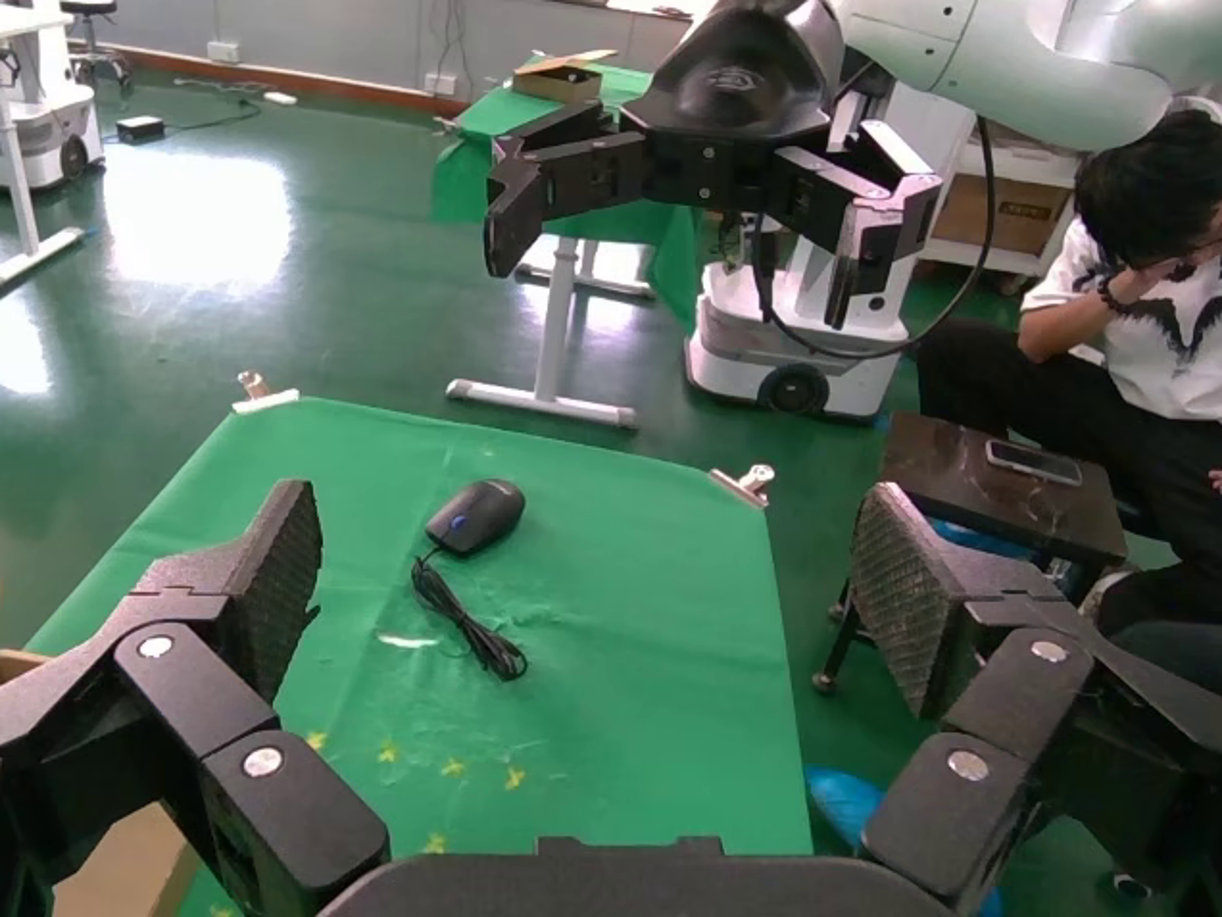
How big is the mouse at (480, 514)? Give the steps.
Actual size: about 8.8 cm
Endpoints: (444, 550), (510, 485)
Apparent size = sqrt((510 - 444)^2 + (550 - 485)^2) = 93 px
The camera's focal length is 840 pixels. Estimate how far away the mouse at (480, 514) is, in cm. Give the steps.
Distance = focal length * actual size / apparent size = 840 * 8.8 / 93 = 79.5 cm
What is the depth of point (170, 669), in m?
0.10
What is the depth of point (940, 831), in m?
0.08
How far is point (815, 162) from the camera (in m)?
0.26
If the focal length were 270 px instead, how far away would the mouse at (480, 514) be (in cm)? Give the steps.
Distance = focal length * actual size / apparent size = 270 * 8.8 / 93 = 25.5 cm
